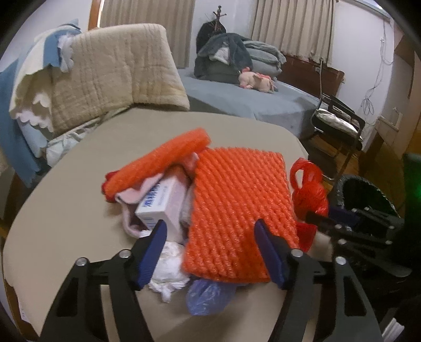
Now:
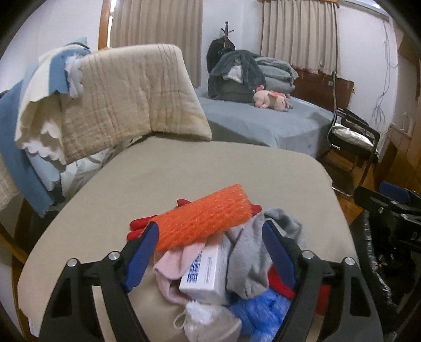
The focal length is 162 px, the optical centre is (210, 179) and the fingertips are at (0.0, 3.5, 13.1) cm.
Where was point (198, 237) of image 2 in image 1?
[157, 170]
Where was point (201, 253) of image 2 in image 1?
[159, 184]
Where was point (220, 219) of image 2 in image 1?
[177, 151]
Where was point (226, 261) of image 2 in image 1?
[183, 196]
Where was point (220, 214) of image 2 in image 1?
[178, 148]
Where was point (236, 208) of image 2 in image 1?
[194, 143]
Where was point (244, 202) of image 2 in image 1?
[202, 141]
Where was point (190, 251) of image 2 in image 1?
[148, 181]
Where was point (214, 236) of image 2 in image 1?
[172, 170]
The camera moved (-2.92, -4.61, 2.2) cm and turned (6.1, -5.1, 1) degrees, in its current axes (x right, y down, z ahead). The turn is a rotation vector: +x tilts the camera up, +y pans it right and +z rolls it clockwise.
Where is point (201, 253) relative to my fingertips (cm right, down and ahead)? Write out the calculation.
Match in image 1: (159, 184)
Lens distortion: too large to triangulate
Estimated depth ~ 13.9 cm
Right of the camera ~ -0.9 cm
Down from the camera ~ 6.9 cm
Offset = (right, down, depth) - fingertips = (-0.9, 6.9, 13.9) - (0.0, 3.5, 13.1) = (-0.9, 3.4, 0.8) cm
Between the fingers? no
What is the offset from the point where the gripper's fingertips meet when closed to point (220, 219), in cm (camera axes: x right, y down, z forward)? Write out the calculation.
Match in image 1: (177, 151)
Lens distortion: small
With the camera's turn undone = (177, 151) rotated by (-6.1, 5.1, -1) degrees = (192, 169)
Disparity in y = 169 - 219 = -50 px
Pixels from centre = 169 - 179 = -10 px
Depth = (focal length * move down - pixels from centre * move ahead) / disparity = (162 * (-4.61) - (-10) * 2.2) / (-50) = (-746.82 - (-22)) / (-50) = -724.82 / (-50) = 14.5 cm
Right of the camera = (x - centre x) * depth / focal length = (220 - 210) * 14.5 / 162 = 0.9 cm
Down from the camera = (y - centre y) * depth / focal length = (219 - 179) * 14.5 / 162 = 3.6 cm
Offset = (right, down, depth) - fingertips = (0.9, 3.6, 14.5) - (0.0, 3.5, 13.1) = (0.9, 0.1, 1.4) cm
Between the fingers? maybe
